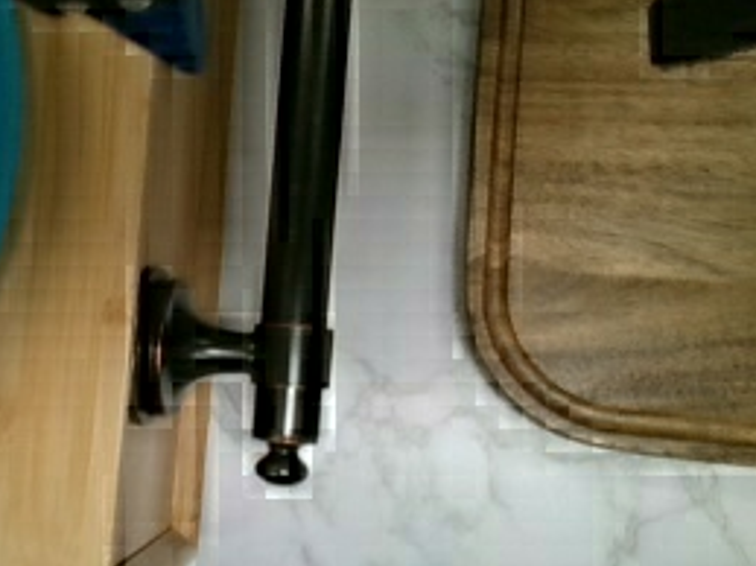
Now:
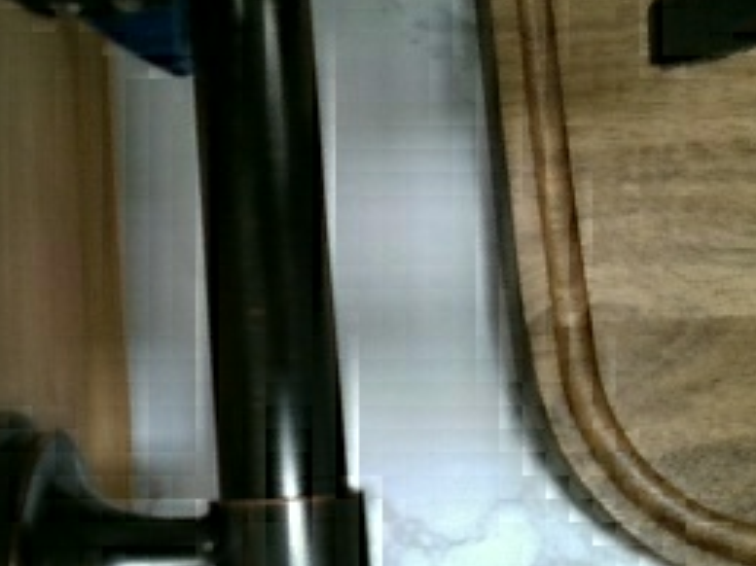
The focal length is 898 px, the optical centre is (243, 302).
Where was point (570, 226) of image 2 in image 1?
[506, 205]
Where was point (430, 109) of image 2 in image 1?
[434, 124]
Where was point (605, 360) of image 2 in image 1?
[513, 291]
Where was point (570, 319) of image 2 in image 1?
[495, 263]
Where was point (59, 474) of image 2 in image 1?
[180, 299]
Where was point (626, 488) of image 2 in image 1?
[511, 369]
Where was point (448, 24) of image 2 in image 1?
[458, 62]
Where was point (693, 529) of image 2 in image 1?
[549, 399]
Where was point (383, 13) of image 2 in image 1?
[415, 50]
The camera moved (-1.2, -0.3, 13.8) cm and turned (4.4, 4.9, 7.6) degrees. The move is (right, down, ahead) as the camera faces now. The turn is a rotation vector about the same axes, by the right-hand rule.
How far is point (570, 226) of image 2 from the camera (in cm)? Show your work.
Same point in image 1: (506, 205)
Lens distortion: small
Without the rotation = (506, 205) rotated by (-4.4, -4.9, -7.6) degrees = (413, 247)
Shift in x = 413 − 570 = -157 px
Pixels from centre = 413 − 243 = 170 px
Depth = (focal length × move right − pixels from centre × move ahead) ÷ shift = (898 × (-1.2) − 170 × 13.8) ÷ (-157) = (-1077.6 − 2346) ÷ (-157) = -3423.6 ÷ (-157) = 21.8 cm
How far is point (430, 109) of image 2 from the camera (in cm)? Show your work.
Same point in image 1: (434, 124)
Lens distortion: small
Without the rotation = (434, 124) rotated by (-4.4, -4.9, -7.6) degrees = (333, 178)
Shift in x = 333 − 430 = -97 px
Pixels from centre = 333 − 243 = 90 px
Depth = (focal length × move right − pixels from centre × move ahead) ÷ shift = (898 × (-1.2) − 90 × 13.8) ÷ (-97) = (-1077.6 − 1242) ÷ (-97) = -2319.6 ÷ (-97) = 23.9 cm
